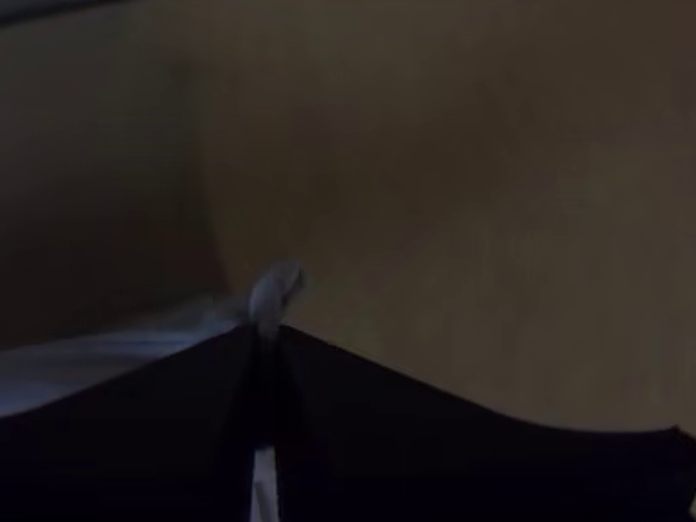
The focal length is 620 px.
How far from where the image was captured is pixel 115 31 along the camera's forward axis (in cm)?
21.8

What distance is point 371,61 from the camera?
22.7 cm

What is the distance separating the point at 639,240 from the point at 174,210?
0.577ft

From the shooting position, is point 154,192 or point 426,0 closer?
point 154,192

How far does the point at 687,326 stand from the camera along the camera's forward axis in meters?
0.218

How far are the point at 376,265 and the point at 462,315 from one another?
0.034 meters

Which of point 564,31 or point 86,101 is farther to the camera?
point 564,31

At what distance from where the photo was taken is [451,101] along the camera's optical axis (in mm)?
227

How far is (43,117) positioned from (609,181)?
0.724ft

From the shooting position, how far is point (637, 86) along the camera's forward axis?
24.0 centimetres

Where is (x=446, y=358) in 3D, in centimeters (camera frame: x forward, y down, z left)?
(20.5, 3.3, -3.3)

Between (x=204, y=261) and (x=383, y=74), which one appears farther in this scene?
(x=383, y=74)

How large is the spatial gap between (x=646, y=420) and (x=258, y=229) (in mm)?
161

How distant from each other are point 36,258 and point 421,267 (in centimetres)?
13.4

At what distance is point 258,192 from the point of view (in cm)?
21.0

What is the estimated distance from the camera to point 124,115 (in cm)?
21.1

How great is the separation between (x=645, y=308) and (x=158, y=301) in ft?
0.584

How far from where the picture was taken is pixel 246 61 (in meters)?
0.221

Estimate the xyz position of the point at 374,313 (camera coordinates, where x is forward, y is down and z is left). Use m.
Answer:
(0.206, 0.018, -0.009)

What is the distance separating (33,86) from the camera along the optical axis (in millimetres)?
209

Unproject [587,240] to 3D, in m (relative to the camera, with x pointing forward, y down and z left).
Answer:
(0.221, -0.006, -0.091)
